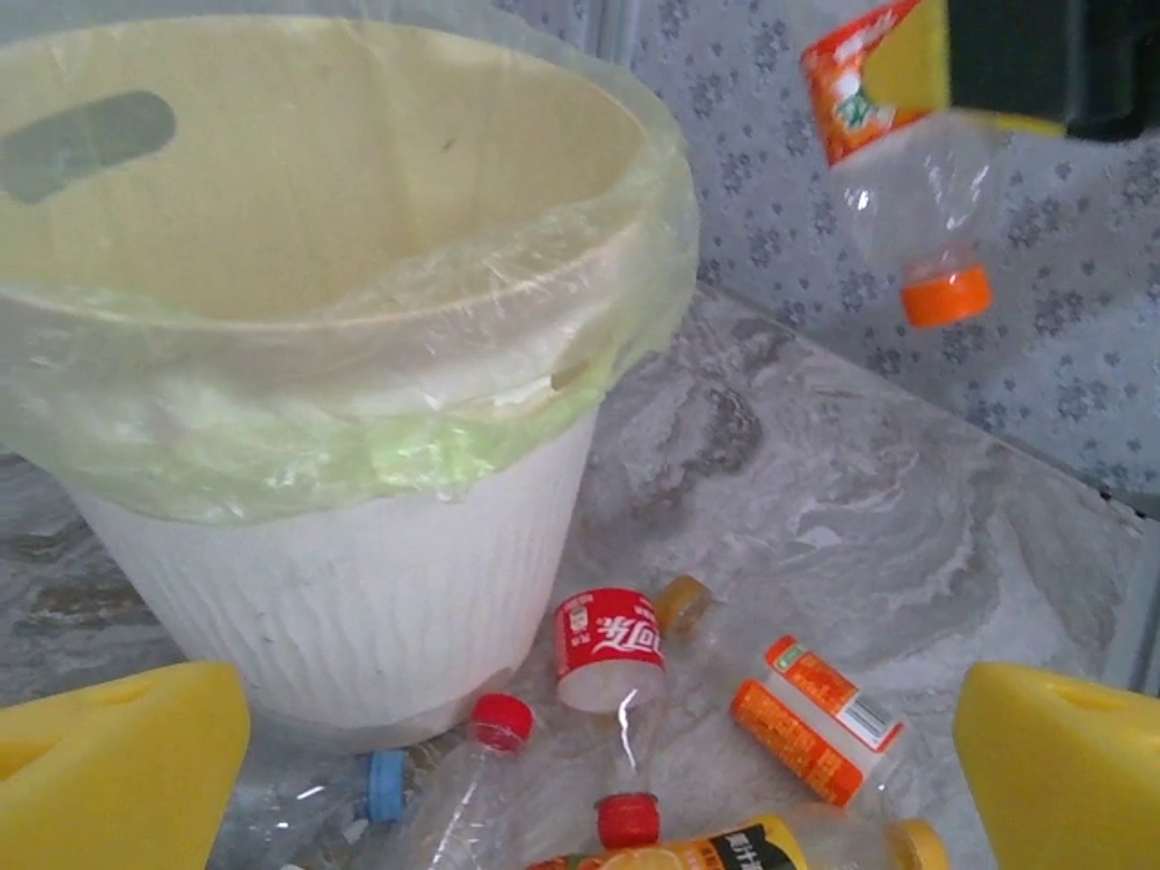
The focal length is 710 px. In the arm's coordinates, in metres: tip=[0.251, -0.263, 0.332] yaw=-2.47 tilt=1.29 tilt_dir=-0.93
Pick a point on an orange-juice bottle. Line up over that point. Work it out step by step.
Orange-juice bottle: at (816, 834)
Where the gripper would land: below the image
Offset right in the image ≈ 0.132 m
Offset up in the image ≈ 0.078 m
Image right, in the arm's axes = (cos(yaw), sin(yaw)) = (cos(-2.47), sin(-2.47)) = (-0.783, -0.622)
Image up, in the arm's axes = (-sin(yaw), cos(yaw)) = (0.622, -0.783)
Move = offset right × image right + offset up × image up = 0.132 × (-0.783, -0.622) + 0.078 × (0.622, -0.783) = (-0.055, -0.143) m
Target = tip + move = (0.251, -0.263) + (-0.055, -0.143) = (0.196, -0.406) m
Distance to move = √((-0.055)² + (-0.143)²) = 0.153 m
Lined up to begin with (within 0.02 m)? 0.153 ≥ 0.02, so no
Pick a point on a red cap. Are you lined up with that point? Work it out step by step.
Red cap: at (626, 816)
Where the gripper would land: below the image
Offset right in the image ≈ 0.044 m
Offset up in the image ≈ 0.085 m
Image right, in the arm's axes = (cos(yaw), sin(yaw)) = (cos(-2.47), sin(-2.47)) = (-0.783, -0.622)
Image up, in the arm's axes = (-sin(yaw), cos(yaw)) = (0.622, -0.783)
Move = offset right × image right + offset up × image up = 0.044 × (-0.783, -0.622) + 0.085 × (0.622, -0.783) = (0.018, -0.094) m
Target = tip + move = (0.251, -0.263) + (0.018, -0.094) = (0.269, -0.357) m
Distance to move = √(0.018² + (-0.094)²) = 0.096 m
Lined up (within 0.02 m)? 0.096 ≥ 0.02, so no
